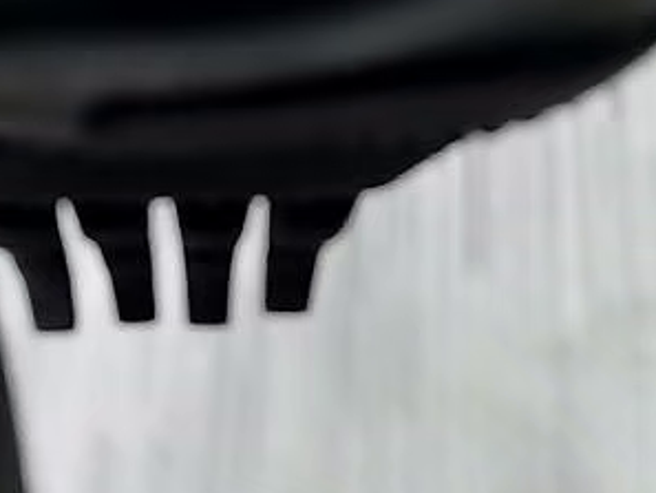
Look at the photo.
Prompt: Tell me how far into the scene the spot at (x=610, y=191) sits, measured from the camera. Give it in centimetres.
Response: Approximately 68.5 centimetres.

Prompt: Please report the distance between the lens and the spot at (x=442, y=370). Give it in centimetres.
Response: Approximately 67.6 centimetres.

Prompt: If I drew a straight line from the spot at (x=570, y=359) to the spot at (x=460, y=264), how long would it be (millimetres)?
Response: Approximately 136 millimetres.

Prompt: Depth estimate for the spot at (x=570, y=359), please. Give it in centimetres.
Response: Approximately 64.1 centimetres.

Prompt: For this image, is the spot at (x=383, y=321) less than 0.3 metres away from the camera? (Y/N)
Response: N.

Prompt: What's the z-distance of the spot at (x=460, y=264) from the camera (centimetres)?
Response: Approximately 70.7 centimetres.

